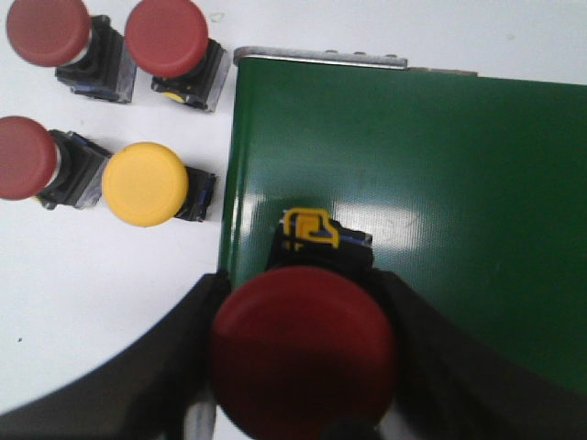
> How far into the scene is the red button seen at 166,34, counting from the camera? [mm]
206mm
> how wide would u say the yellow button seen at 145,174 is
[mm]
38mm
